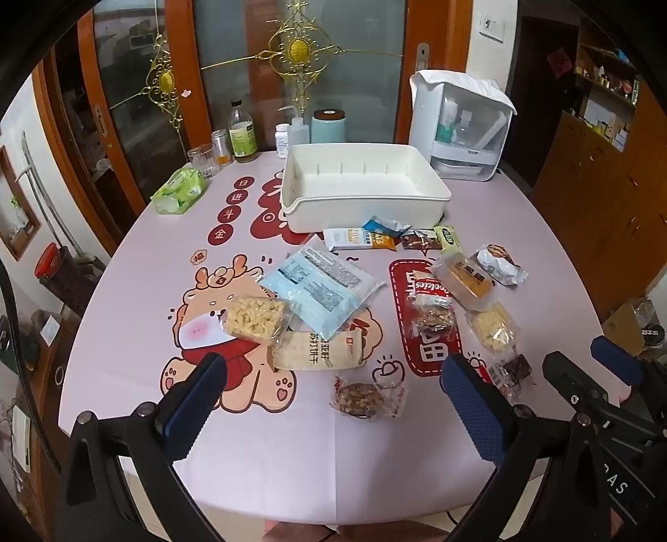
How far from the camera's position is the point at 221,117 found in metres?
0.645

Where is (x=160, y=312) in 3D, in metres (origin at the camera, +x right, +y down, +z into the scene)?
(-0.298, 0.052, 0.372)

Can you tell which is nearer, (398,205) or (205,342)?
(205,342)

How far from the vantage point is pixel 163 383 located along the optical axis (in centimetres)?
29.8

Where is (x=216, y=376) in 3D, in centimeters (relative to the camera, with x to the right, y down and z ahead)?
(-4.9, 4.0, 9.7)

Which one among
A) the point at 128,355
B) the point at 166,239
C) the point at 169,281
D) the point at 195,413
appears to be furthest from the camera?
the point at 166,239

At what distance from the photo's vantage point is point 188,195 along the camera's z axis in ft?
1.798

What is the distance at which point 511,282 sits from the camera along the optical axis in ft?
1.230

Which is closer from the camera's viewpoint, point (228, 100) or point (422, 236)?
point (422, 236)

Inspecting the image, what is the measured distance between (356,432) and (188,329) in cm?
29.0

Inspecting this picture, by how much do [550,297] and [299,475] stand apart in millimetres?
545

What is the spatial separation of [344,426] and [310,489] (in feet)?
0.305

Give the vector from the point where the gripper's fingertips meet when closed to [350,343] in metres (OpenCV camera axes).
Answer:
(0.026, 0.046, 0.204)

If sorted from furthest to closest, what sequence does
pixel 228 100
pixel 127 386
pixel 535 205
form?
pixel 535 205, pixel 228 100, pixel 127 386

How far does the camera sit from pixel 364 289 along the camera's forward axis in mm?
375

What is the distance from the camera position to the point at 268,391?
30.5 centimetres

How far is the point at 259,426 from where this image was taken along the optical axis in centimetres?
27.6

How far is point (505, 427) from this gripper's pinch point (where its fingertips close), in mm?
92

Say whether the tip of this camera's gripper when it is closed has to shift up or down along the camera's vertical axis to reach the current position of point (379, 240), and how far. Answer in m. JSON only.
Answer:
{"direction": "up", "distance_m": 0.110}

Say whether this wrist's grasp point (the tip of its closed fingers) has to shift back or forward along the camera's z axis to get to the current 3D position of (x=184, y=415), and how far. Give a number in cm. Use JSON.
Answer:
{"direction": "back", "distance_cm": 6.2}

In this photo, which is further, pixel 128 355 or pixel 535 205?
pixel 535 205

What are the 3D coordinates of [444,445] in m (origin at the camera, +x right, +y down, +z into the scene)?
(0.143, 0.207, 0.255)

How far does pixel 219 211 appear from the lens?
536 millimetres

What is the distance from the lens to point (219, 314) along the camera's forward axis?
14.71 inches

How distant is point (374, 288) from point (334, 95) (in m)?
0.619

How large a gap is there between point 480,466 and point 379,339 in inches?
9.44

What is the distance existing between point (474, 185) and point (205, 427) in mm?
826
